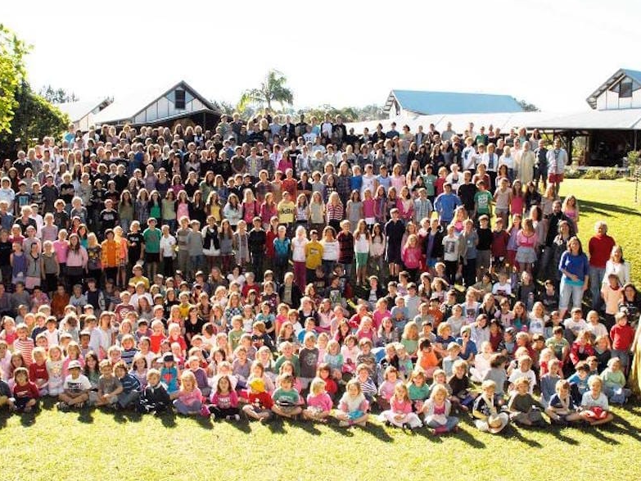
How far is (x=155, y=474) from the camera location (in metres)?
8.30

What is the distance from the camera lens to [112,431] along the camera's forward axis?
31.3ft

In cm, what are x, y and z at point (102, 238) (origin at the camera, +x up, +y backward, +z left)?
(4, -1562, 502)

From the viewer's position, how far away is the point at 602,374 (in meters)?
11.1

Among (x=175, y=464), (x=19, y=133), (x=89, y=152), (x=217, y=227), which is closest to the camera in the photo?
(x=175, y=464)

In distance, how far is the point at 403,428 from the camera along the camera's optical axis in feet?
32.6

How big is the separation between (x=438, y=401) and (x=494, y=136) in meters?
12.4

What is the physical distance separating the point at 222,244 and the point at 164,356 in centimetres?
440

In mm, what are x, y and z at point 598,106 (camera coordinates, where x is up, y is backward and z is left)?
(9770, -49943, -20375)

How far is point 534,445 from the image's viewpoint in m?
9.48

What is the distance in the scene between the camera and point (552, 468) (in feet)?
28.7

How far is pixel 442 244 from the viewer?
14407 mm

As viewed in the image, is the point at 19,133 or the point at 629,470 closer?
the point at 629,470

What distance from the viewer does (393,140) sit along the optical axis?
61.2 ft

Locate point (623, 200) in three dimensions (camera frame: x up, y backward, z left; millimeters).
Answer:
(1303, -22158, -9839)

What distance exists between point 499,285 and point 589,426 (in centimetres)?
379

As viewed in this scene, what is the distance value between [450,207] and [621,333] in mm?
4997

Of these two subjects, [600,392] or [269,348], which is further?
[269,348]

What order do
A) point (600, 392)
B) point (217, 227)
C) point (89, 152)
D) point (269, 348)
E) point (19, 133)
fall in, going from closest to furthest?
point (600, 392) → point (269, 348) → point (217, 227) → point (89, 152) → point (19, 133)

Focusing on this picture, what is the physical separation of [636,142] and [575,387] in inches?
1189

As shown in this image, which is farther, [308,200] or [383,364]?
[308,200]

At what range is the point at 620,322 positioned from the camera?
11714 millimetres

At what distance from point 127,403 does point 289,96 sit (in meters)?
46.1
